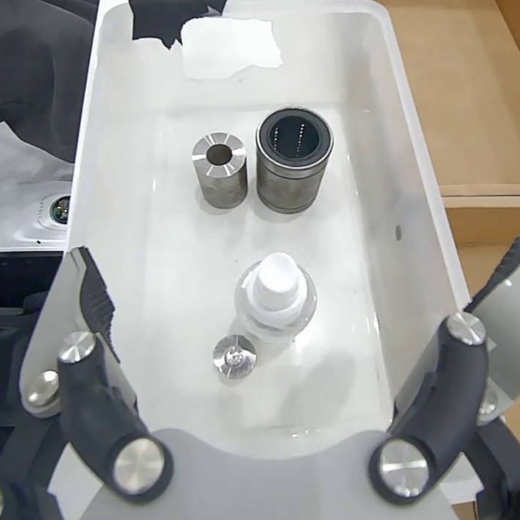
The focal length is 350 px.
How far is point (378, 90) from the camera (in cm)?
25.1
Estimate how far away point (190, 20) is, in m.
0.243
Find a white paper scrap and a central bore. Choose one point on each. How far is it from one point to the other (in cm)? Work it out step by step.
White paper scrap: at (230, 46), depth ~ 26.4 cm
Central bore: at (219, 155), depth ~ 25.6 cm
Gap in the image plane ~ 8.5 cm
Depth gap = 26.4 - 25.6 = 0.8 cm
Straight-line distance = sqrt(gap in the image plane**2 + depth gap**2) = sqrt(8.5**2 + 0.8**2) = 8.5 cm
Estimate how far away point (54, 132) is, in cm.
52.4
